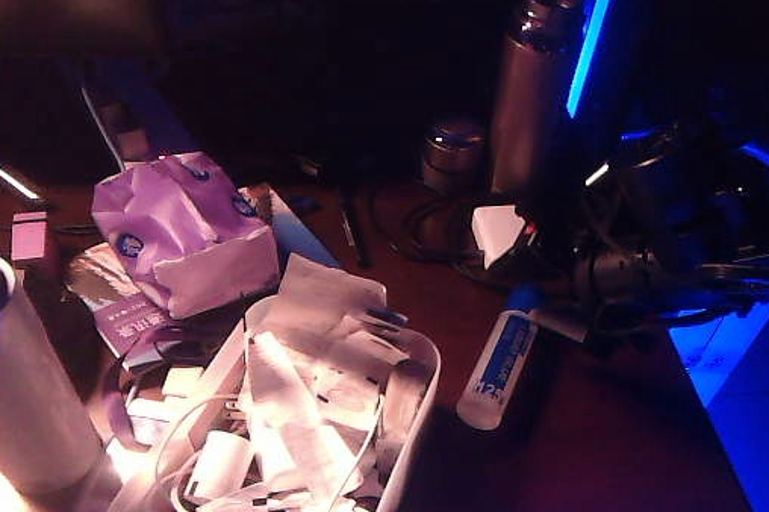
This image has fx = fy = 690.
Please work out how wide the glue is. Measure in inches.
1.5 in
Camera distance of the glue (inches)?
23.6 in
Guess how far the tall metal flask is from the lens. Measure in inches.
26.2 in
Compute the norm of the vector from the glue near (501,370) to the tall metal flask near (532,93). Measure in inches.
10.9 in
